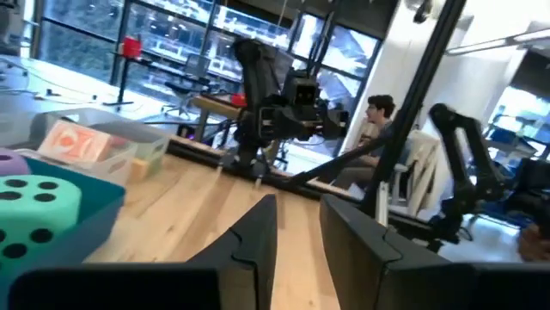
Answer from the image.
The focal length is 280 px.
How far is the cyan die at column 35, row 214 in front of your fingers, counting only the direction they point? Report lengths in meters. 0.121 m
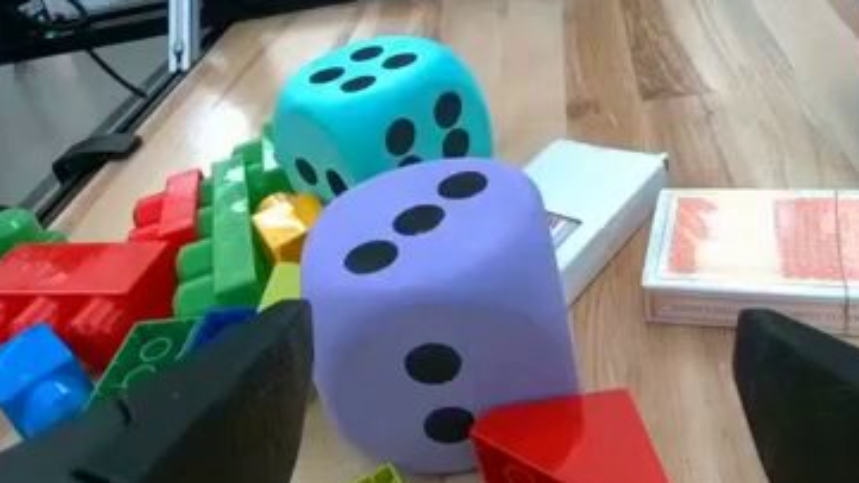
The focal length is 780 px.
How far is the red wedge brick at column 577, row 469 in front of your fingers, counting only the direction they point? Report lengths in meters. 0.079 m
